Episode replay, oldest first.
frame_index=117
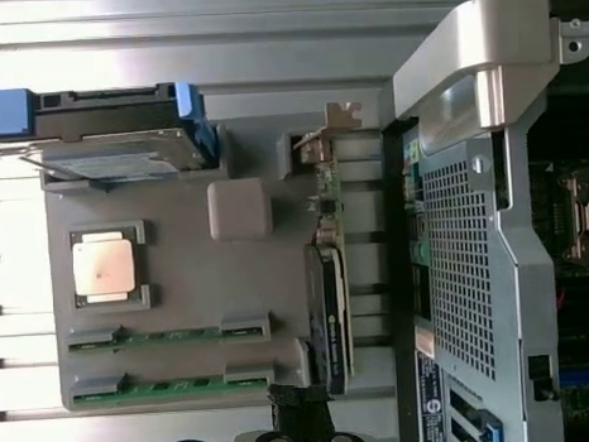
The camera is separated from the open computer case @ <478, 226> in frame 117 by 25.5 centimetres.
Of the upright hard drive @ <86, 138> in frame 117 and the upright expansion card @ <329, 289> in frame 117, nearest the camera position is the upright hard drive.
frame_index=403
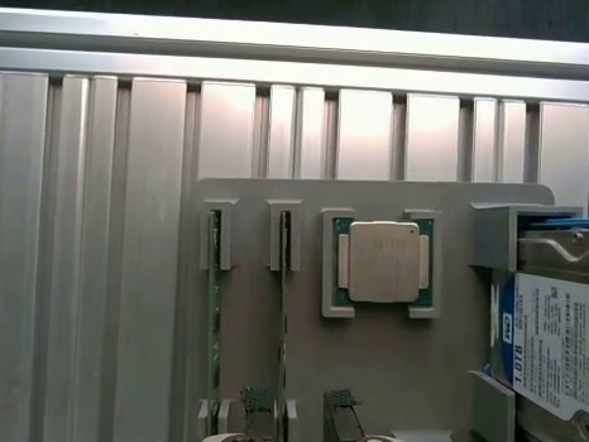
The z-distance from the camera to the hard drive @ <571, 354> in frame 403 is 20.8 centimetres.
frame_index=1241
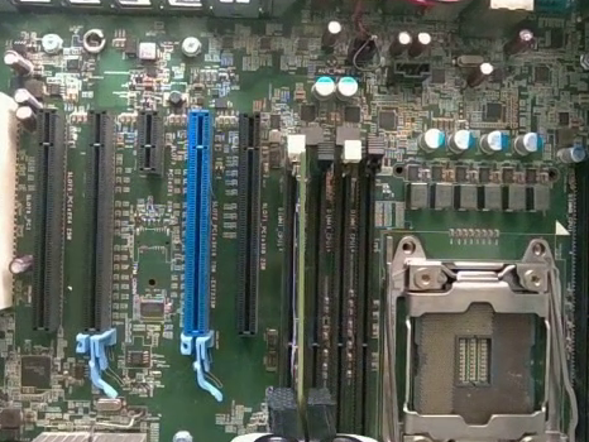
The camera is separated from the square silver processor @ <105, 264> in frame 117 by 35.0 centimetres.
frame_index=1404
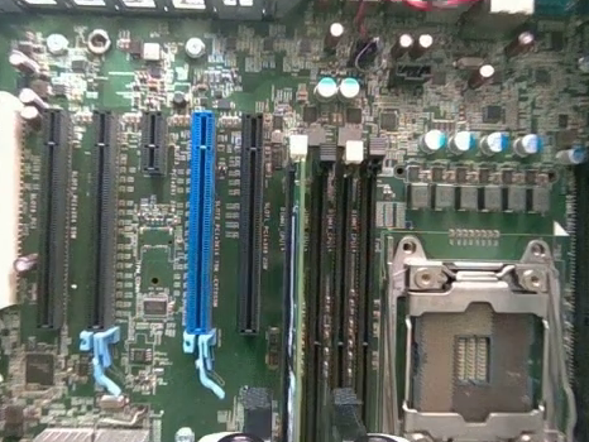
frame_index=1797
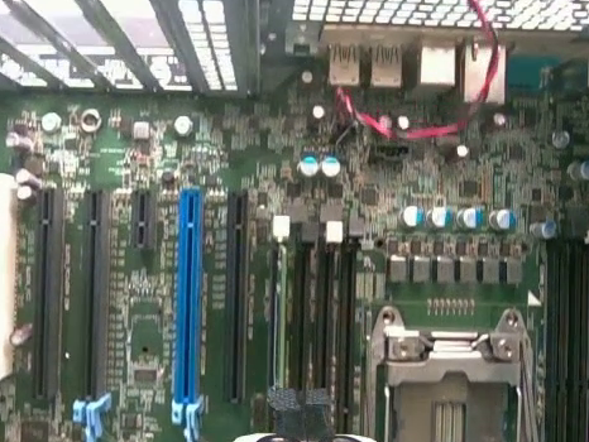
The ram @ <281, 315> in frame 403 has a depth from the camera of 26.8 centimetres.
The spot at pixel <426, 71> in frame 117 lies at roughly 26.8 centimetres from the camera.
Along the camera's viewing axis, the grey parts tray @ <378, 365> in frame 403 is 28.1 centimetres out.
